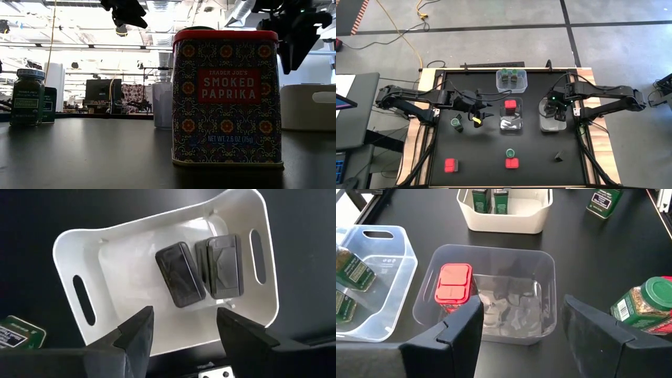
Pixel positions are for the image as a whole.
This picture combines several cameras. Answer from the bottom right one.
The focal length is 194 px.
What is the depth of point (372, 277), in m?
0.369
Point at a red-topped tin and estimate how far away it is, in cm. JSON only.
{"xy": [453, 285], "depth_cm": 27.9}
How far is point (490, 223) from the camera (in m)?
0.425
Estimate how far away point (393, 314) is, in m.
0.323
